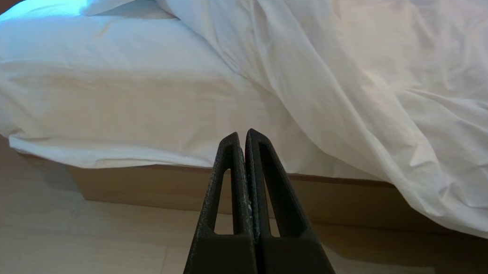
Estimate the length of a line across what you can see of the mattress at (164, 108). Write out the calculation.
Real size ≈ 35.7 cm
Opposite edges: (162, 164), (168, 14)
Size in the image = √((168 - 162)² + (164 - 14)²) = 150 px
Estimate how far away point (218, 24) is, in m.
0.598
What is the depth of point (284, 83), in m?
0.508
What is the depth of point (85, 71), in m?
0.651
